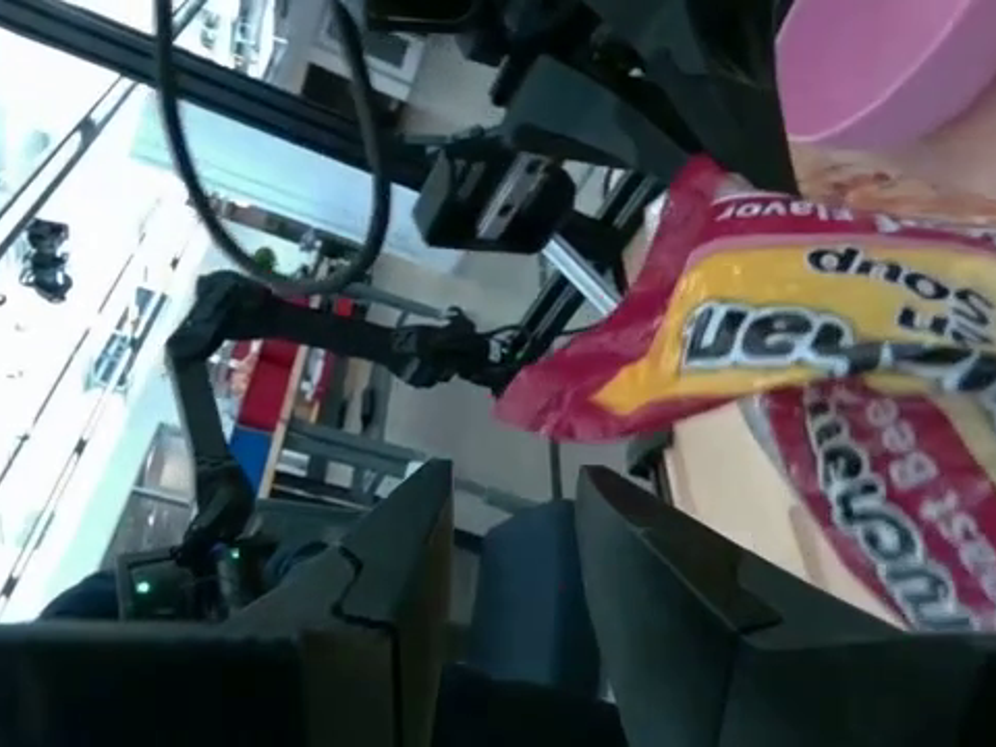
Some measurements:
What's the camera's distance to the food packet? 9.8 cm
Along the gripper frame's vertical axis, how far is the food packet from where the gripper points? up 2.5 cm
